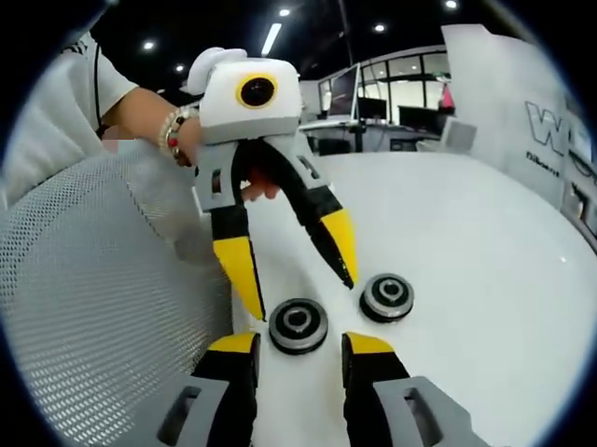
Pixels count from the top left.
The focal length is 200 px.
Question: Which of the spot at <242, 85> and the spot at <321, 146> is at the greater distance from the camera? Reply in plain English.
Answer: Of the spot at <242, 85> and the spot at <321, 146>, the more remote from the camera is the spot at <321, 146>.

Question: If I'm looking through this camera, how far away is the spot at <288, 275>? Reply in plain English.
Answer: Along the camera's viewing axis, the spot at <288, 275> is 19.2 cm out.

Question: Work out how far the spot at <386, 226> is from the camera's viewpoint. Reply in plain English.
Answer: The distance between the camera and the spot at <386, 226> comes out to 24.5 cm.

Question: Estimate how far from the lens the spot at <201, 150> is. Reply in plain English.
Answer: Measured from the camera, the spot at <201, 150> is 12.6 cm away.

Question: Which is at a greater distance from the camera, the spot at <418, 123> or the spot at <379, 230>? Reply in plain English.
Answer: Of the spot at <418, 123> and the spot at <379, 230>, the camera is farther from the spot at <418, 123>.

